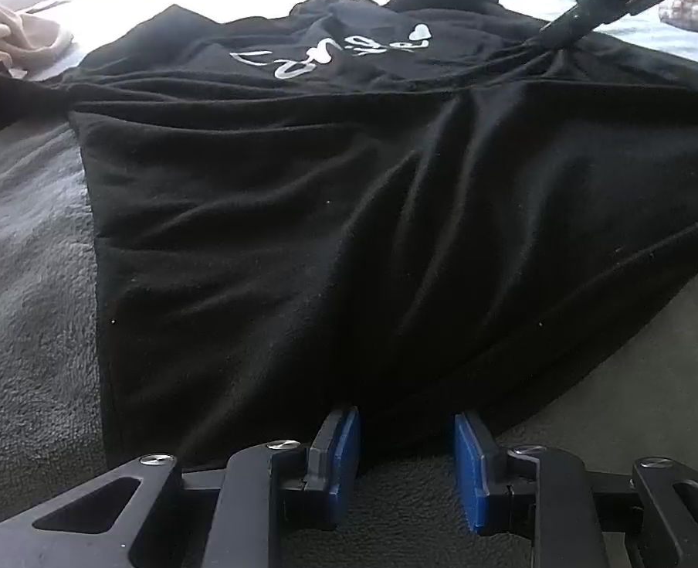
**Question:** What's the distance from my viewpoint to the spot at column 608, row 309, in cm?
**Answer:** about 17.8 centimetres

**Question:** Say whether the spot at column 489, row 542 sits closer to the lens than the spot at column 203, row 316 does. Answer yes or no.
**Answer:** yes

**Question:** Distance of the spot at column 163, row 324 from the lens, in cm?
**Answer:** about 16.6 centimetres

**Question:** How far into the scene is the spot at column 182, row 522, counting from the camera, in cm?
**Answer:** about 8.8 centimetres

**Question:** How far does the camera sit from the spot at column 228, row 441, in cm?
**Answer:** about 14.4 centimetres

**Question:** How far back from the lens is the spot at column 426, row 278, in cm?
**Answer:** about 18.0 centimetres

